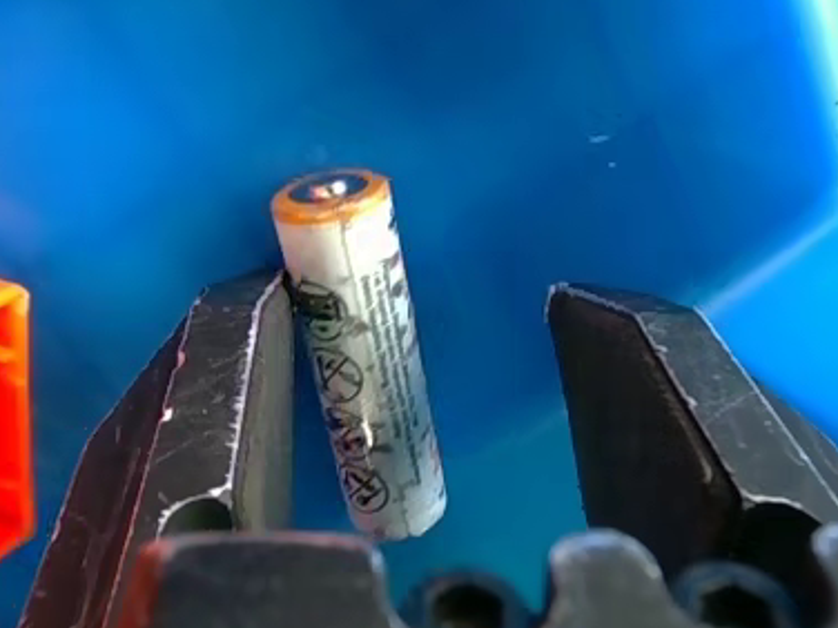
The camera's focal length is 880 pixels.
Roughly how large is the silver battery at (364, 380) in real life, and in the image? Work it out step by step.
True size ≈ 5.0 cm
Opposite edges: (326, 172), (394, 538)
Size in pixels = √((394 − 326)² + (538 − 172)²) = 372 px
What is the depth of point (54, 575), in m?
0.062
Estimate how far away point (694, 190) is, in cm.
12.5
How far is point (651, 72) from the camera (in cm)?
11.7
